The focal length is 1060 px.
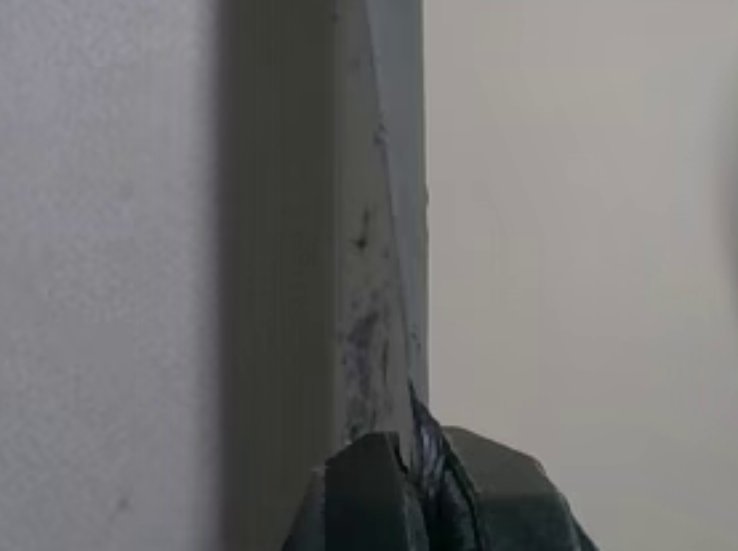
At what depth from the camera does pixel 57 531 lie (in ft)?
0.36

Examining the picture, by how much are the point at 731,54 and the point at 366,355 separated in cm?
6.8

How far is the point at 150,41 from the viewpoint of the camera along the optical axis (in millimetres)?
134

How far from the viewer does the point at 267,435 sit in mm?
116

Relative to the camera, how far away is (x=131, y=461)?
11.3cm

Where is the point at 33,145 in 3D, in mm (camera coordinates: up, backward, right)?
(16, -127, -41)

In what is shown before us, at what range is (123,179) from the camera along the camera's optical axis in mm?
126

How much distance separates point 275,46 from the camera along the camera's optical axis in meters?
0.13

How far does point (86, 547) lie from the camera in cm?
10.9

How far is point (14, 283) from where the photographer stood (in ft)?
0.39

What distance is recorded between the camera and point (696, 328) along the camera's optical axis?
12.8cm

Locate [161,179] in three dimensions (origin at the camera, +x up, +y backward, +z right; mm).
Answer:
(11, -126, -25)

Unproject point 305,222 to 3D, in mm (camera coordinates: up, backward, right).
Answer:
(6, -126, -8)
